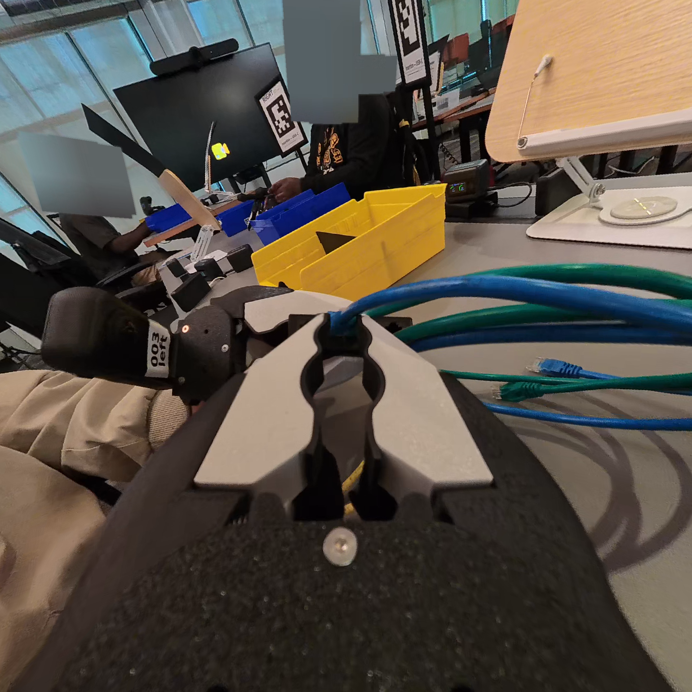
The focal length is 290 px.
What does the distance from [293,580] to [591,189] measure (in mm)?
603

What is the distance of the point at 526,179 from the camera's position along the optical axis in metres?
2.433

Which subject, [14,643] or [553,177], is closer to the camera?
[14,643]

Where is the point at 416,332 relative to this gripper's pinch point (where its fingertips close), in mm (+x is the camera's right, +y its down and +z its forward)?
(31, 9, -28)

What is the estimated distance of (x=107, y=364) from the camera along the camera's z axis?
0.155 m

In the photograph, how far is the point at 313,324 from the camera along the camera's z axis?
12.2cm

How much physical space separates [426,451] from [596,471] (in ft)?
0.632

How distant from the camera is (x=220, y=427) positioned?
7.6 cm

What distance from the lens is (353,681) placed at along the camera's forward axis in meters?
0.037

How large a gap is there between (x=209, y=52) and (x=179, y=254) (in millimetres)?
2753

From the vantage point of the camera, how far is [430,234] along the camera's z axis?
47.6 centimetres

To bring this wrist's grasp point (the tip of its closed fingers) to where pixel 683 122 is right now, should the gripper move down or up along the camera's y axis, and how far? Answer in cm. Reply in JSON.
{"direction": "up", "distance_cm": 17.5}

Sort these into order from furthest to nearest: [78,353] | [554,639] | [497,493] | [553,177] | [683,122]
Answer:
[553,177] > [683,122] > [78,353] > [497,493] > [554,639]

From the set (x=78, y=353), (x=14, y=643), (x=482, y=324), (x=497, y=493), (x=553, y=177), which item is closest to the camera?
(x=497, y=493)

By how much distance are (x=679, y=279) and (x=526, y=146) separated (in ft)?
1.206

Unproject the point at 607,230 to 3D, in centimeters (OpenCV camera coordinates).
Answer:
(34.4, -15.2, 38.2)

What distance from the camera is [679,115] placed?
24.7cm

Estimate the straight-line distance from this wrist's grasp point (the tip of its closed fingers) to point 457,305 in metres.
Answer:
0.268

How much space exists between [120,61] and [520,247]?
5609 millimetres

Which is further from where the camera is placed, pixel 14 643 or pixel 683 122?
pixel 683 122

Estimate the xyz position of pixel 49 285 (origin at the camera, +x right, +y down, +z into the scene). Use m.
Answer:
(-1.182, -0.241, 1.160)

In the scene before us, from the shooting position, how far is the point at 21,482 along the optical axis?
0.242m

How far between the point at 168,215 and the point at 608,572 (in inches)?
86.39

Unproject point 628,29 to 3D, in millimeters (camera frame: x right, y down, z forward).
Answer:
(277, -311, 285)

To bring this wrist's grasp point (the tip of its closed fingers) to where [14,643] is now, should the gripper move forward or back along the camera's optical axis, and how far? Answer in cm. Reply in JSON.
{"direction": "forward", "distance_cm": 2.3}

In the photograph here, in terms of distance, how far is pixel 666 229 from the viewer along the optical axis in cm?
34.3

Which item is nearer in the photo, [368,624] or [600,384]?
[368,624]
